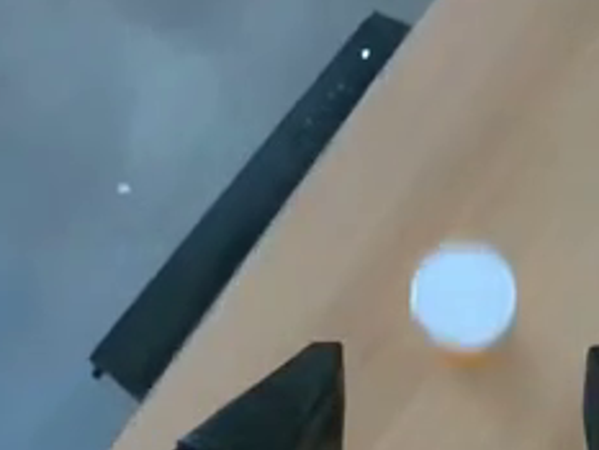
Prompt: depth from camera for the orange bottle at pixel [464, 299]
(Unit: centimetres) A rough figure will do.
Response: 21 cm

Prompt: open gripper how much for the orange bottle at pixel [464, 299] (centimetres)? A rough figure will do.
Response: 3 cm

